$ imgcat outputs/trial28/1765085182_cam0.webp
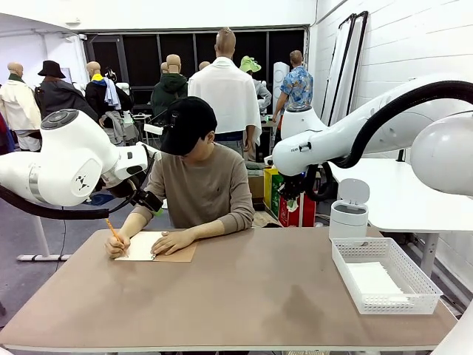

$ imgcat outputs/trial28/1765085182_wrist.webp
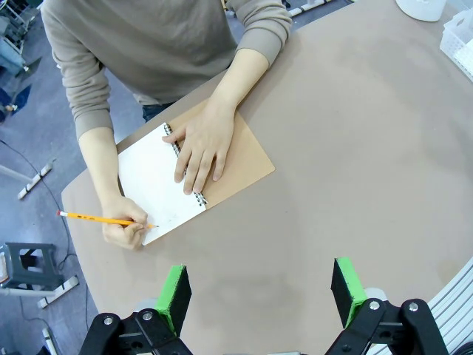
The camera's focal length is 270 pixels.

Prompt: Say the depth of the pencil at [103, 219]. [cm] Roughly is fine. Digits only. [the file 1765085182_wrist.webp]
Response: 41

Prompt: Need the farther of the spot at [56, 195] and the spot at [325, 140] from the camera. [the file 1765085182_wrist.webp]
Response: spot at [56, 195]

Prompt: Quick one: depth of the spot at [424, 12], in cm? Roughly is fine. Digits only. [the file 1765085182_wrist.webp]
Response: 45

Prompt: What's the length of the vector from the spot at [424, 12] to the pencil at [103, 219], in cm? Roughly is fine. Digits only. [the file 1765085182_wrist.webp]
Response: 86

